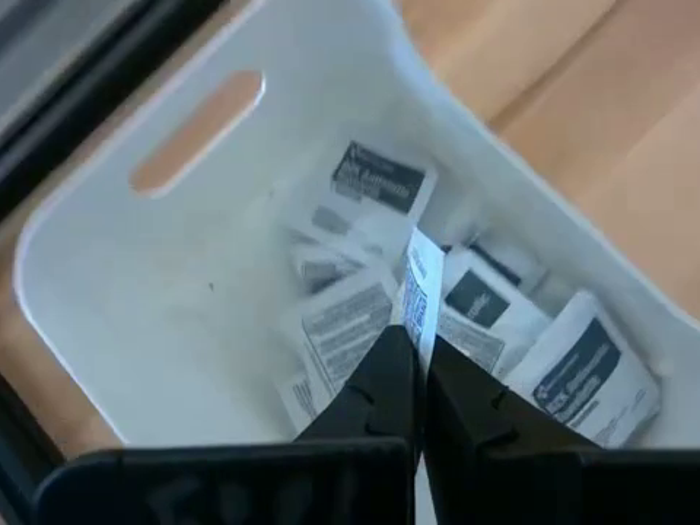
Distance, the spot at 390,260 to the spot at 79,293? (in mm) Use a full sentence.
The direct distance between the spot at 390,260 and the spot at 79,293 works out to 109 millimeters.
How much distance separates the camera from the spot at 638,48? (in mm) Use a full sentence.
The camera sees the spot at 638,48 at a depth of 194 millimeters.
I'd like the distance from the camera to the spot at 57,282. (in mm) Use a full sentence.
Relative to the camera, the spot at 57,282 sits at a depth of 148 millimeters.
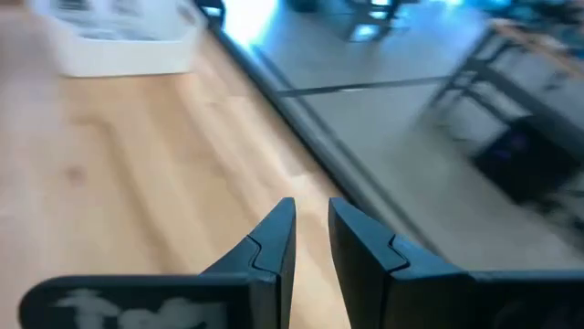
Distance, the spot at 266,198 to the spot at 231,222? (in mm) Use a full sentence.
The direct distance between the spot at 266,198 and the spot at 231,222 works out to 56 millimeters.
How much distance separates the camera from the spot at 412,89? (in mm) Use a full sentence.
The camera sees the spot at 412,89 at a depth of 2897 millimeters.
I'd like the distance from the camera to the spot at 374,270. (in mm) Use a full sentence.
Relative to the camera, the spot at 374,270 sits at a depth of 67 millimeters.
